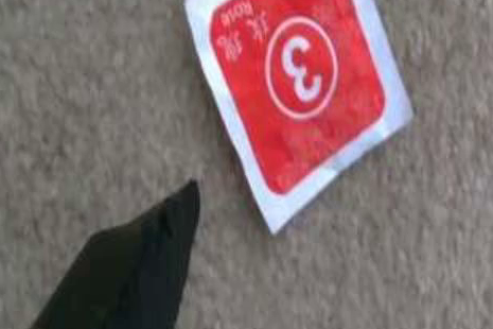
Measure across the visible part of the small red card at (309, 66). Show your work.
Real span ≈ 4.4 cm
Edges: (233, 96), (367, 44)
Span in the image = √((367 - 233)² + (96 - 44)²) = 144 px
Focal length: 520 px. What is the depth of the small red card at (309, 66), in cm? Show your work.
Distance from the camera = focal length × real span / span in the image = 520 × 4.4 / 144 = 15.9 cm
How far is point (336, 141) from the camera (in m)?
0.162
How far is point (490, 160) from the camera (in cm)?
18.6
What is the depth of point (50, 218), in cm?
13.4
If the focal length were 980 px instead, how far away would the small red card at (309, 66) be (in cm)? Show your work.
Distance from the camera = focal length × real span / span in the image = 980 × 4.4 / 144 = 29.9 cm
